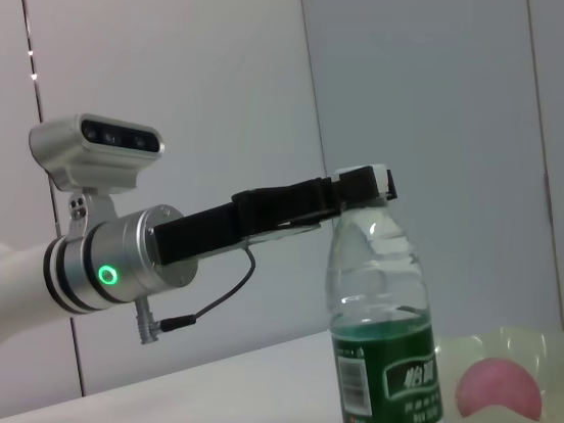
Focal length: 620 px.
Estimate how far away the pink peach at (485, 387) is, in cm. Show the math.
Actual size ≈ 6.5 cm
Edge pixels: (457, 386), (539, 390)
Apparent size = √((539 − 457)² + (390 − 386)²) = 82 px
Depth = focal length × actual size ÷ apparent size = 620 × 6.5 ÷ 82 = 49.1 cm
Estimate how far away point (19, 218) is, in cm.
77.0
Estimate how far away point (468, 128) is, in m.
0.688
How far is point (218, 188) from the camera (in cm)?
88.1
